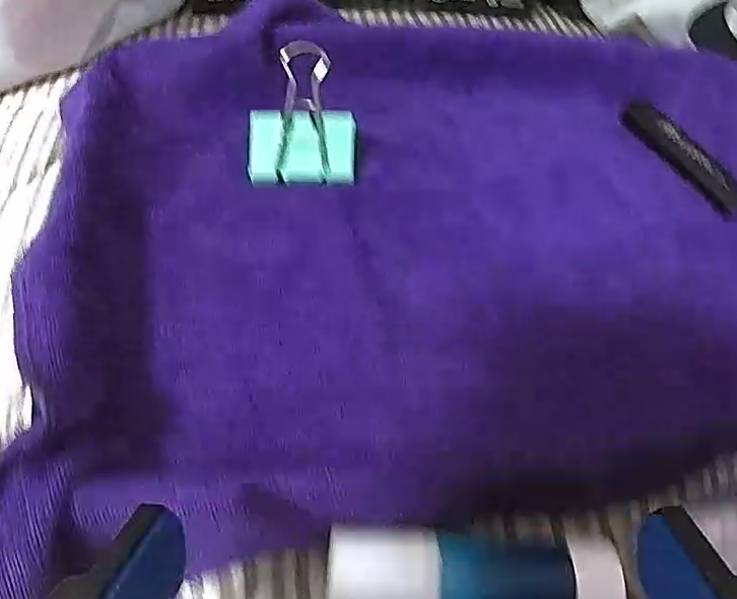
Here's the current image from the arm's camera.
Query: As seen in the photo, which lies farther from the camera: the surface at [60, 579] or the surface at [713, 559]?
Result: The surface at [60, 579].
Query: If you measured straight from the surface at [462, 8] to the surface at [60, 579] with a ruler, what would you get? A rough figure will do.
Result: About 36 cm.
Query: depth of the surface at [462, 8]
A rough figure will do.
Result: About 35 cm.
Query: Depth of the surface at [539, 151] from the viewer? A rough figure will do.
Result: About 27 cm.
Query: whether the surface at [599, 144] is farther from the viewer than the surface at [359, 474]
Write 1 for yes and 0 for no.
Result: 1
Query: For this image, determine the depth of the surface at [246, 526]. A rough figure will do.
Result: About 15 cm.
